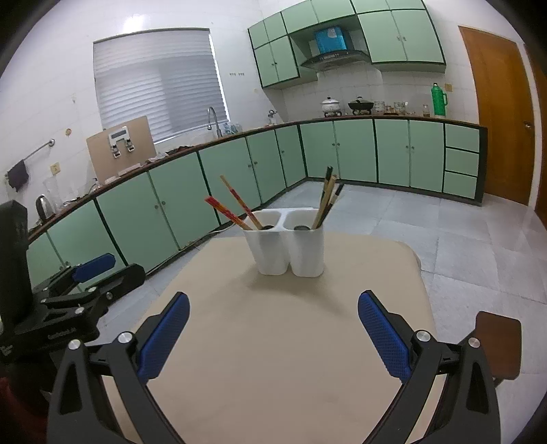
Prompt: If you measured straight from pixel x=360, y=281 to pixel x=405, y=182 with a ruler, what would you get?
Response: 1.92 m

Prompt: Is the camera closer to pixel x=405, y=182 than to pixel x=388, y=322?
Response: No

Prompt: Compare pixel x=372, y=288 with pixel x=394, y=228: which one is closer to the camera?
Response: Pixel x=372, y=288

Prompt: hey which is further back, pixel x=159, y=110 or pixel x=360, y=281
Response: Pixel x=159, y=110

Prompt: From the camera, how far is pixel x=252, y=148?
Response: 1.84 m

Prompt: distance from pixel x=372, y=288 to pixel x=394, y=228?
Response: 1.21 m

